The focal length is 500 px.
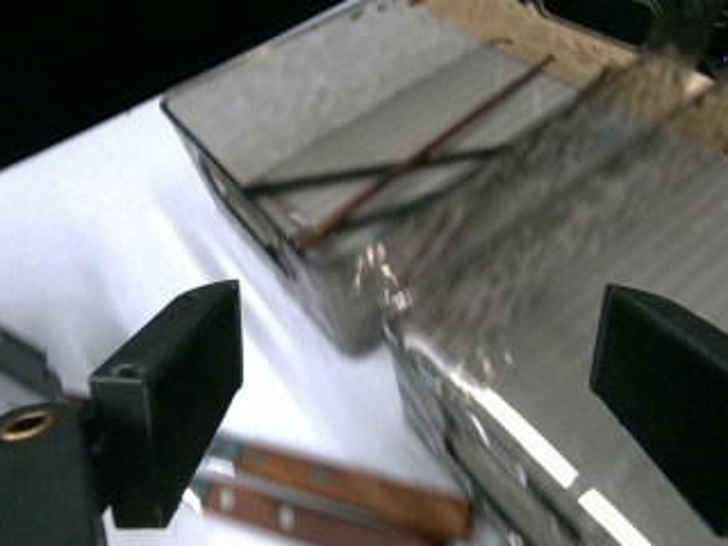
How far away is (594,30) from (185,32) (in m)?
0.341

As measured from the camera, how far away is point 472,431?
137mm

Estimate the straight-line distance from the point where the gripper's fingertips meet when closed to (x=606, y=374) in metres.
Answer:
0.043

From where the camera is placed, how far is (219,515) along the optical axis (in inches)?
7.82

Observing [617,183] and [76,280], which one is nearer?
[617,183]

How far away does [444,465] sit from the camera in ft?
0.632

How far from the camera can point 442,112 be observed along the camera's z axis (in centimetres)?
33.7

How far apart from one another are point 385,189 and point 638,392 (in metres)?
0.227

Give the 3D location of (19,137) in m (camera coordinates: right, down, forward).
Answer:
(-0.284, -0.112, 0.407)

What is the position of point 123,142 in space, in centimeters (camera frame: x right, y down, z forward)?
(-18.1, -9.9, 37.3)

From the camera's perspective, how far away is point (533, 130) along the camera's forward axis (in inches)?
8.11

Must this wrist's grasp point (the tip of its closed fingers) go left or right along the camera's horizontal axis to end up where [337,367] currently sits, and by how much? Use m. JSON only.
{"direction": "left", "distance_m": 0.022}

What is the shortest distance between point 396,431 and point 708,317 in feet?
0.499

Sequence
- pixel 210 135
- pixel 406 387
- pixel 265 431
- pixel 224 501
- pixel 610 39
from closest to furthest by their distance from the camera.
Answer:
1. pixel 406 387
2. pixel 224 501
3. pixel 265 431
4. pixel 210 135
5. pixel 610 39

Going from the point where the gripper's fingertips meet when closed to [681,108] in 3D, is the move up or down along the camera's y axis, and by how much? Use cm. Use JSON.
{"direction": "up", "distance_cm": 7.5}

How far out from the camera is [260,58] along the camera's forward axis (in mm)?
278

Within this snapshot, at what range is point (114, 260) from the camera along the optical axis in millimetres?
301

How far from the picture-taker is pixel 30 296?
294mm

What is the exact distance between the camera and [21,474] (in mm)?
51

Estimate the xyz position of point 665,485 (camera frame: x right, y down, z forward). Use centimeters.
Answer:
(11.6, 8.2, 18.7)

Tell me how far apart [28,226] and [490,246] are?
1.024 ft

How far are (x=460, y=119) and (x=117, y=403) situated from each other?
1.010 ft

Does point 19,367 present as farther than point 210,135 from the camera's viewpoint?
No

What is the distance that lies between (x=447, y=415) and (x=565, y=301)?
0.119 meters

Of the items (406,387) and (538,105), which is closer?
(406,387)

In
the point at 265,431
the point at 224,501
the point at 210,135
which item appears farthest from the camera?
the point at 210,135

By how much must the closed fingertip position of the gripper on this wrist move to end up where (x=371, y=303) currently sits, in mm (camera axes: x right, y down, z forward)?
(-6, 7, 100)
